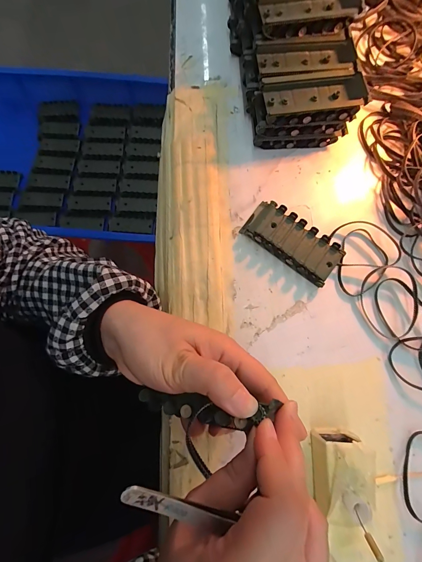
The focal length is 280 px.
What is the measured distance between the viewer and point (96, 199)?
0.599m

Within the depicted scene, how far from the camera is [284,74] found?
278 mm

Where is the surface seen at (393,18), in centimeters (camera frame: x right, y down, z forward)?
(20.8, -30.0, 32.2)

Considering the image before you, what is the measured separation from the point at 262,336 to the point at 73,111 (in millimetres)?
684

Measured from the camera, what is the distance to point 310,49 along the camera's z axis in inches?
11.52

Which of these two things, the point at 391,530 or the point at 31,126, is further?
the point at 31,126

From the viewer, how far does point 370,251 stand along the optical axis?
29.0 cm

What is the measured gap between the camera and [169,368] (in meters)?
0.177

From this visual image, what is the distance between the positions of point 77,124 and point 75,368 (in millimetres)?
626

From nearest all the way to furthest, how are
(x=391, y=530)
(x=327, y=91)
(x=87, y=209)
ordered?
(x=391, y=530), (x=327, y=91), (x=87, y=209)

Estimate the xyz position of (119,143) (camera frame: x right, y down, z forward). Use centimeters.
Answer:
(-20.6, -31.0, 63.4)

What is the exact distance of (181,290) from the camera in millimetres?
267

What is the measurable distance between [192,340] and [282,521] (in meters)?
0.104

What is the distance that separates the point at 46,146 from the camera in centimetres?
62.7

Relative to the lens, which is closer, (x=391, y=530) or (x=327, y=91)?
(x=391, y=530)

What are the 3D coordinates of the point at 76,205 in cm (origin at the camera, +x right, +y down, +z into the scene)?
(-28.3, -15.9, 59.5)

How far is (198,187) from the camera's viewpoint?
294 millimetres

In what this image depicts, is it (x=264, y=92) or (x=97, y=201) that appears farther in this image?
(x=97, y=201)

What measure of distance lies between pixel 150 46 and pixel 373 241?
1315 mm

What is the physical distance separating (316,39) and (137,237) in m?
0.376

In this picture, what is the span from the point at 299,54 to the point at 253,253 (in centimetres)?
21.3

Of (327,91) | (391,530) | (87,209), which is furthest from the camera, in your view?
(87,209)

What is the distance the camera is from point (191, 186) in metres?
0.294
